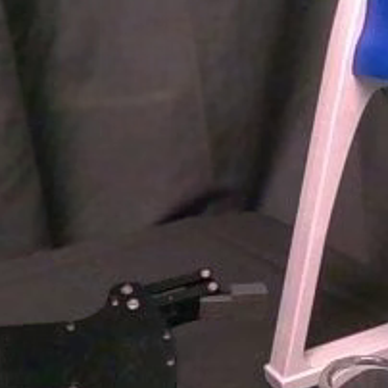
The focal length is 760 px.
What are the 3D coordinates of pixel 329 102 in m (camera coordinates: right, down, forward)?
(0.083, -0.055, 0.457)

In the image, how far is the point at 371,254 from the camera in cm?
94.2

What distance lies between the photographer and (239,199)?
85.1cm

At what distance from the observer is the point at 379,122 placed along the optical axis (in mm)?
878

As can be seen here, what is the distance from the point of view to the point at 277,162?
0.85 m

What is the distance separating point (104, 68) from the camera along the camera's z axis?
75.1cm

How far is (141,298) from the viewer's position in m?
0.37

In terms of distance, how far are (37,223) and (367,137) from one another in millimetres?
393

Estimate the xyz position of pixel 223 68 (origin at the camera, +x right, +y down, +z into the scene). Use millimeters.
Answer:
(33, -130, 795)

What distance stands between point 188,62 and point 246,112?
0.285 ft

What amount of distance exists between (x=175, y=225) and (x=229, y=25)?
0.21m

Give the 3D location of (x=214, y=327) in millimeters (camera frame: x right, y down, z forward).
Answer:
(17, 104, 588)

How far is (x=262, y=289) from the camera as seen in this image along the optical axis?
1.241 feet

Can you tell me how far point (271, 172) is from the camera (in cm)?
85.4

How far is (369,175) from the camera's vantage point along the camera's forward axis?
910mm

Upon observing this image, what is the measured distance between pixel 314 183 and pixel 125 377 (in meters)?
0.20
